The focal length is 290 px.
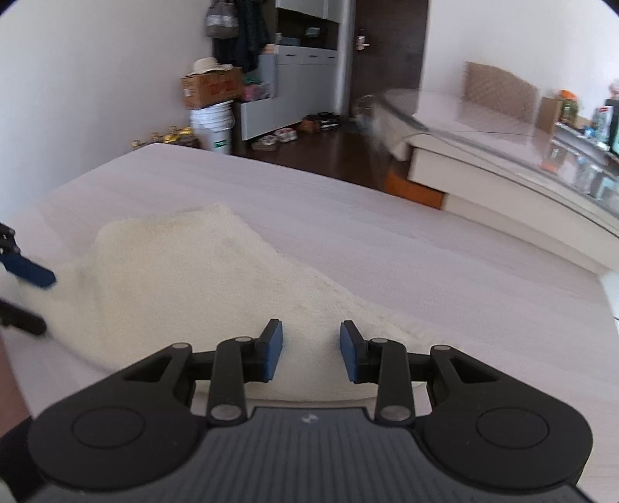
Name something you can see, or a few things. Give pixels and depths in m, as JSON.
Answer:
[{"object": "grey cabinet", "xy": [298, 85], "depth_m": 2.409}, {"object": "white bucket", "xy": [212, 126], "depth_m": 1.859}, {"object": "hat", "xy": [207, 63], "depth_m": 1.630}, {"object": "cardboard box", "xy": [210, 87], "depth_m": 1.653}]

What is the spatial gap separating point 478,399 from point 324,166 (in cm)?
216.2

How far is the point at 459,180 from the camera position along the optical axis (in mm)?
279

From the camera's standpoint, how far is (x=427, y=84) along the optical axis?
4.557 feet

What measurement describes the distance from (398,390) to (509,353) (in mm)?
158

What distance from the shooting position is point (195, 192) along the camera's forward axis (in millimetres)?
317

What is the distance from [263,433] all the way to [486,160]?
30.5cm

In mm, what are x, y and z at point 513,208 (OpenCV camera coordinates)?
(230, -62, 260)

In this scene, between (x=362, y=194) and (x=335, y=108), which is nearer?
(x=362, y=194)

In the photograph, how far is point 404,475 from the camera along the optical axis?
0.038 m

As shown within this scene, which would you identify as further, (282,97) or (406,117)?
(282,97)

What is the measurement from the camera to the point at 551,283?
220mm

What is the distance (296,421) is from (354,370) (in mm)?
47

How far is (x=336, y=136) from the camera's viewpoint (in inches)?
107.19

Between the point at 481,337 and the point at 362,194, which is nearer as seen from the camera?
the point at 481,337

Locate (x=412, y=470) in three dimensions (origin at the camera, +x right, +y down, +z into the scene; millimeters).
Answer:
(18, 37, 39)

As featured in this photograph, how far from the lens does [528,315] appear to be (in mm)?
189

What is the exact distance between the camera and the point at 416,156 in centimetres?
29.1
